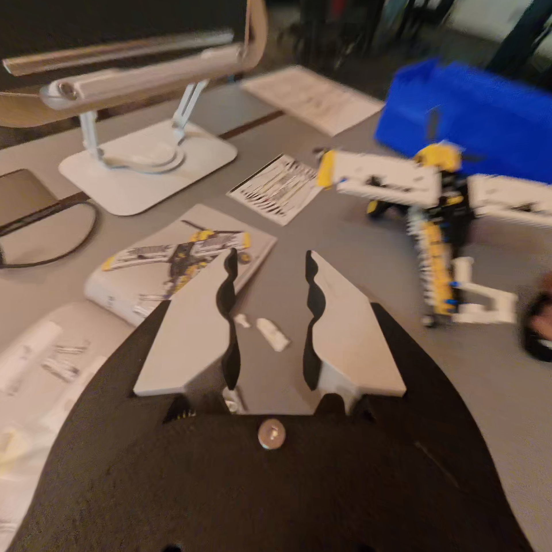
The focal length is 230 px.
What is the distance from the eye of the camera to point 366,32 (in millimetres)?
1986

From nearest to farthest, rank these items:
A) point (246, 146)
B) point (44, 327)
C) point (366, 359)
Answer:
point (366, 359) < point (44, 327) < point (246, 146)

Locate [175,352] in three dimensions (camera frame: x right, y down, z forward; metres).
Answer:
(-0.031, 0.024, 0.072)

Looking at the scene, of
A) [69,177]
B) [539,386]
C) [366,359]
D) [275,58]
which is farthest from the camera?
[275,58]

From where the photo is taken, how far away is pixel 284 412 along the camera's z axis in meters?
0.203

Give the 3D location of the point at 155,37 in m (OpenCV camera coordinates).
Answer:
(-0.111, -0.221, 0.215)

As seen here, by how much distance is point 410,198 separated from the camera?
9.59 inches

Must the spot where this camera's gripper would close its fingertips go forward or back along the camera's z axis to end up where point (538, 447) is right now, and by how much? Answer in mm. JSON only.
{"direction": "forward", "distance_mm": 54}

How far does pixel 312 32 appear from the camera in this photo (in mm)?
1761

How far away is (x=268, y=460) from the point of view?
0.152ft

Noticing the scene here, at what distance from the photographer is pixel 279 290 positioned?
0.266 metres

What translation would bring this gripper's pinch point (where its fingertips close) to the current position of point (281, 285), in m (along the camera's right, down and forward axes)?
(0.007, 0.025, 0.118)

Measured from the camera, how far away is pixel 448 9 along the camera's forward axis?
9.351 ft

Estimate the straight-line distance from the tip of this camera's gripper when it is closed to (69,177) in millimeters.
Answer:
356

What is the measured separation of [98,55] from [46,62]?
0.125 feet

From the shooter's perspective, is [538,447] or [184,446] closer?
[184,446]

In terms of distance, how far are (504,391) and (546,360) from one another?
2.51 inches

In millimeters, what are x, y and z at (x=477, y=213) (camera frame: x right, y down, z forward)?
(215, -66, 247)

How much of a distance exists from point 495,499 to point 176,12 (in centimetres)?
36.8

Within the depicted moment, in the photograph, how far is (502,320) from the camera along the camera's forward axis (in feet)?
0.572

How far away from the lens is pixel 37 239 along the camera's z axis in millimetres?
269

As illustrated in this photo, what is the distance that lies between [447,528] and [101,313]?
0.264 metres

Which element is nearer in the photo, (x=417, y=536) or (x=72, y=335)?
(x=417, y=536)

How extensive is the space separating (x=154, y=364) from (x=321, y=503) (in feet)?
0.177

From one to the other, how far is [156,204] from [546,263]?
55.9cm

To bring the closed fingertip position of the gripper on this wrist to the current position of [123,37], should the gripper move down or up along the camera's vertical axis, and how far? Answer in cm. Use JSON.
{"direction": "up", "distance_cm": 19.1}

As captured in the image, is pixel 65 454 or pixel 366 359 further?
pixel 366 359
